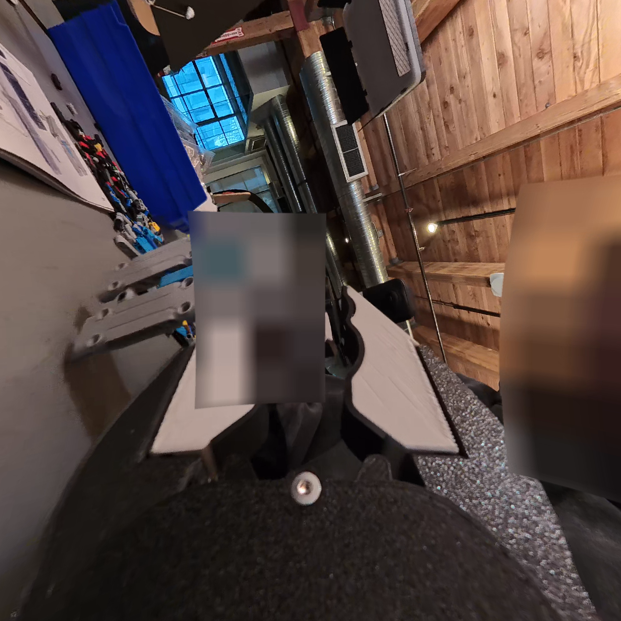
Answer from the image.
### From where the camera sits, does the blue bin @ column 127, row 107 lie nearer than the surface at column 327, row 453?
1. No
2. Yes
1

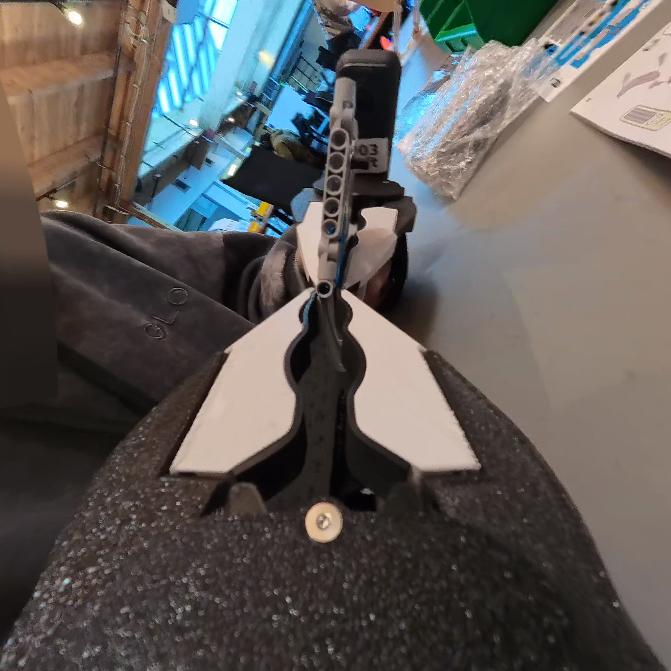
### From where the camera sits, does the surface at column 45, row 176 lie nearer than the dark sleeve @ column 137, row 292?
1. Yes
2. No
2

